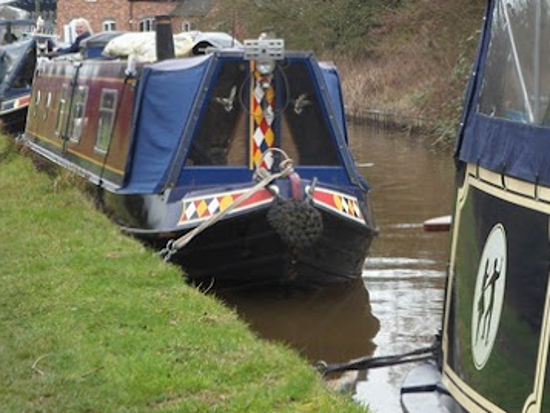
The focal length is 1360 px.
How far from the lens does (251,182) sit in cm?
1254

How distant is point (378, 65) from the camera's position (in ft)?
116

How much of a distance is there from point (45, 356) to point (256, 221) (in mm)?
4159

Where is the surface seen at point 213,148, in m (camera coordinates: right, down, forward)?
(-0.57, -0.54, 12.62)

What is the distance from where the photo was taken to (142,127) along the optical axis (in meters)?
13.1

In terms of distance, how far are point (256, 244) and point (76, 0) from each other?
68.0 metres

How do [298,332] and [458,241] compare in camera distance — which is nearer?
[458,241]

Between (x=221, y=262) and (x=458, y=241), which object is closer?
(x=458, y=241)

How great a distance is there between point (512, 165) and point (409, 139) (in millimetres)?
21218

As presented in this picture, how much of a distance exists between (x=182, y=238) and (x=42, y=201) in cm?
262

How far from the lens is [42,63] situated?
2120 cm

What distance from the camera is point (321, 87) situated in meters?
12.8

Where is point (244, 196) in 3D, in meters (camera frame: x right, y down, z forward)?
(-0.27, -0.09, 12.06)

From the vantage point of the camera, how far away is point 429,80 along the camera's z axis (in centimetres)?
2904

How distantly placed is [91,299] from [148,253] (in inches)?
79.4

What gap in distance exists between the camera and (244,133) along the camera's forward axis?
12673mm

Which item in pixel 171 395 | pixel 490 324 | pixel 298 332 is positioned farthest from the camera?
pixel 298 332

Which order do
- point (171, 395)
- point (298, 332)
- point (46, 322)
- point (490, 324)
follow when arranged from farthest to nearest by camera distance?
point (298, 332) > point (46, 322) > point (171, 395) > point (490, 324)

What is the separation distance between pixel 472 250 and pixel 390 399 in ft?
10.6

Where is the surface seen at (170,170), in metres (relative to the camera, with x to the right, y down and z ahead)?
(-0.96, -0.34, 12.59)

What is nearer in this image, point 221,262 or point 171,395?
point 171,395

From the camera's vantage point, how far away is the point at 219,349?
8.06 metres

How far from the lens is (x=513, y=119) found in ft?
18.2
